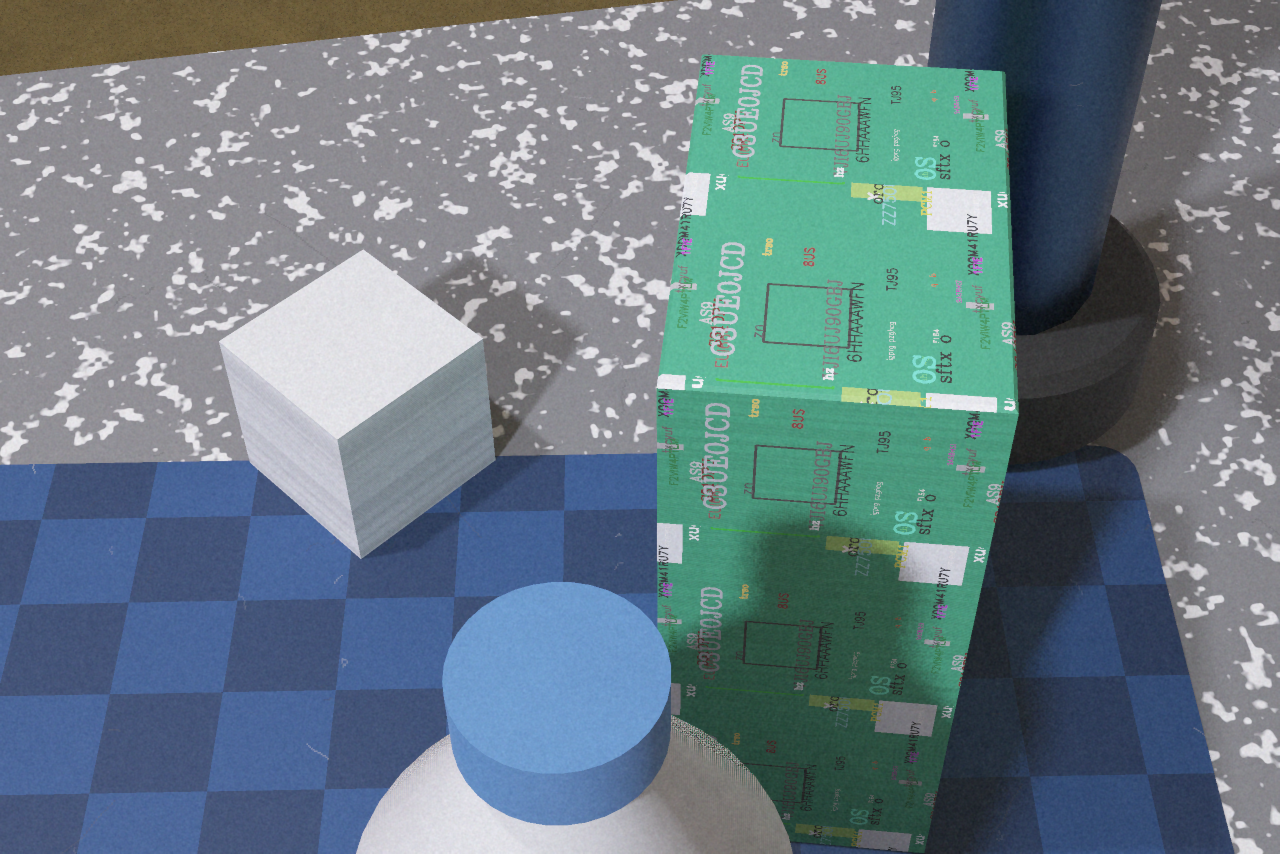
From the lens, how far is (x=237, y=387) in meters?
0.493

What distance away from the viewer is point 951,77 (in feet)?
1.252

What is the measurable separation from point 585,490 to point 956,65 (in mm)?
153

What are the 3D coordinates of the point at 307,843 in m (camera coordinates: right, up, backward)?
(-0.079, -0.099, -0.441)

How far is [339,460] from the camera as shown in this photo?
46.8cm

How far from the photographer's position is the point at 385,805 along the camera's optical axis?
0.949ft

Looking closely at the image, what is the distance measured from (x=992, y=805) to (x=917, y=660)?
0.085 meters

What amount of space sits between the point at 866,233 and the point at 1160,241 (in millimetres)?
258

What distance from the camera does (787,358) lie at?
32.9 cm

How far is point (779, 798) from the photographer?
1.396 ft

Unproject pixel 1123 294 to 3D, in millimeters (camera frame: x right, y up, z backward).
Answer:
(134, 37, -512)

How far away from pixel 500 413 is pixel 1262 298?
23.3 cm

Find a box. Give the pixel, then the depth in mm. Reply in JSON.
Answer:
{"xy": [835, 427], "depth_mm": 329}

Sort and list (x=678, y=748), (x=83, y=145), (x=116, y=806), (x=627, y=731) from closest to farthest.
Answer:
(x=627, y=731), (x=678, y=748), (x=116, y=806), (x=83, y=145)

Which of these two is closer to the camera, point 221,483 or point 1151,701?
point 1151,701

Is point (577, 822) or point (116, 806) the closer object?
point (577, 822)

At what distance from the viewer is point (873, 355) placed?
32.9 centimetres

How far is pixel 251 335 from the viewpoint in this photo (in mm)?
485
